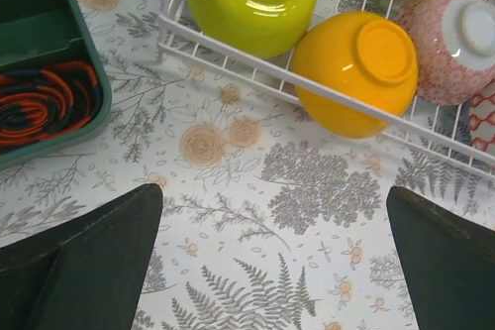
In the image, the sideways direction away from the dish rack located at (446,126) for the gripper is left.
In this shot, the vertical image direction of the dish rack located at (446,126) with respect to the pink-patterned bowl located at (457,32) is down.
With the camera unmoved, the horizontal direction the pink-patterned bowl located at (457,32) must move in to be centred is left.
